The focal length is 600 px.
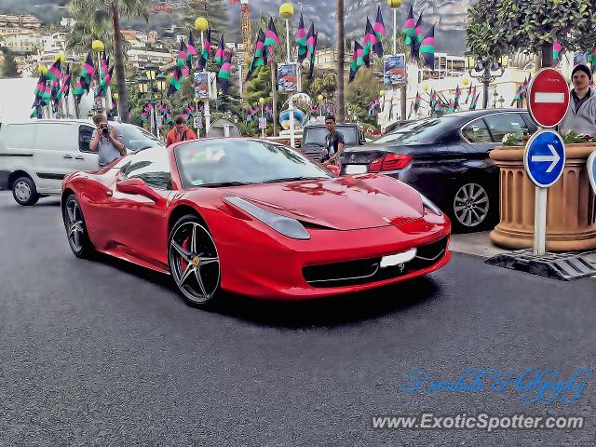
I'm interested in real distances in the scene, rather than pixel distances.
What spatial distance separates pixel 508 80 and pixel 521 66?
931 cm

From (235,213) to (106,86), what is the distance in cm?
3667

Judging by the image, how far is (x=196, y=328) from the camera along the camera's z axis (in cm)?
374

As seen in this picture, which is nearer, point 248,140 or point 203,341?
point 203,341

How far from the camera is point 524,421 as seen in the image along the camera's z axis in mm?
2387

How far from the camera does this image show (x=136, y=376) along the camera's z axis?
9.85ft

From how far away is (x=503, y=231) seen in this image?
597cm

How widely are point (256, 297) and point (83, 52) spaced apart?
46.3 meters

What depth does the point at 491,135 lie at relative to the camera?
23.1 ft

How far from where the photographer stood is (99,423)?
2.50 m

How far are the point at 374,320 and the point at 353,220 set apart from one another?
2.12 ft

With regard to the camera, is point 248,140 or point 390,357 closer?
point 390,357

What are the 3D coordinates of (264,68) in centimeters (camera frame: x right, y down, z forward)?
(-405, -1902, 7356)

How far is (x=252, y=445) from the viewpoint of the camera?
227cm

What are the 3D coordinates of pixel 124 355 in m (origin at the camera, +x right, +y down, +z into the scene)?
(-0.96, 0.73, 3.32)

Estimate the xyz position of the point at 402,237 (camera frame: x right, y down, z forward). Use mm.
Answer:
(674, 93, 3859)

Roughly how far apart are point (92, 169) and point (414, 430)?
10.0 metres

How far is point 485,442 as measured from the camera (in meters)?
2.24

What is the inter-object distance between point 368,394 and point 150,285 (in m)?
2.70

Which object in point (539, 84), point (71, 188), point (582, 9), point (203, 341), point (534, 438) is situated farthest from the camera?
point (582, 9)

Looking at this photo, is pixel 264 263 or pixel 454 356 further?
pixel 264 263

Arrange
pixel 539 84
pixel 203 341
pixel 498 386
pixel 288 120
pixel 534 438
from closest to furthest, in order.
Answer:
pixel 534 438, pixel 498 386, pixel 203 341, pixel 539 84, pixel 288 120

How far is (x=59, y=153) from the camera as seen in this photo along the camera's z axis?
11.5m
